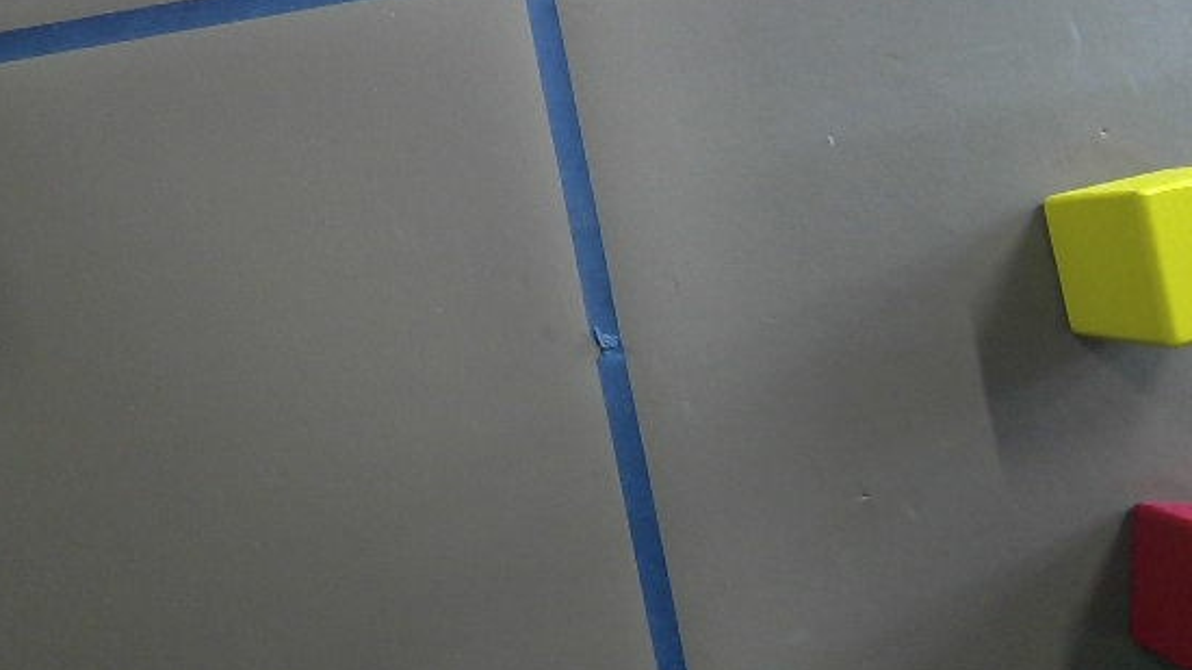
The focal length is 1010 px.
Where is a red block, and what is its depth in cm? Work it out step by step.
Location: (1160, 612)
Endpoints: (1161, 504), (1161, 655)
Size in the image = 655 − 504 = 151 px
True size ≈ 5.1 cm
Distance = focal length × true size / size in the image = 1010 × 5.1 / 151 = 34.1 cm
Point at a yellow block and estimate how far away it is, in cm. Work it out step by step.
Location: (1121, 235)
Endpoints: (1118, 181), (1118, 337)
Size in the image = 337 − 181 = 156 px
True size ≈ 5.1 cm
Distance = focal length × true size / size in the image = 1010 × 5.1 / 156 = 33.0 cm
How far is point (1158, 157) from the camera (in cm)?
35.9
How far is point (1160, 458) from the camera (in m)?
0.357
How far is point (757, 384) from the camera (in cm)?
34.5
